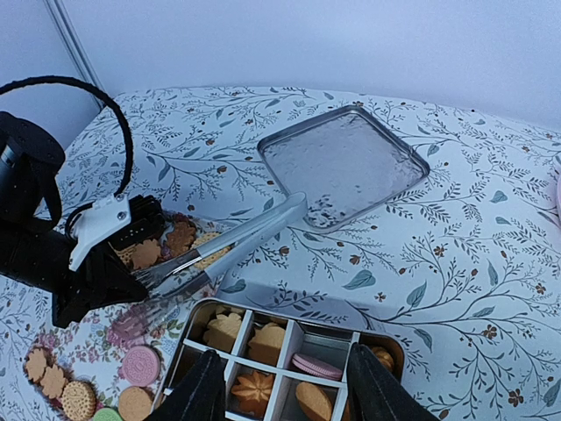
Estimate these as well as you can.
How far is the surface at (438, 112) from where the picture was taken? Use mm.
441

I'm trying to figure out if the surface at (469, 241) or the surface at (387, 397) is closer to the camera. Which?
surface at (387, 397)

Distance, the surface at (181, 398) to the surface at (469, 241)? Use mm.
335

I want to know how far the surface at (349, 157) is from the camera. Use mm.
396

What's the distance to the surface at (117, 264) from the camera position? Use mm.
264

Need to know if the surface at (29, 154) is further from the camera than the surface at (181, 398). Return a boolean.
True

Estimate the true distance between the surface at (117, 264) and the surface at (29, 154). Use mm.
147

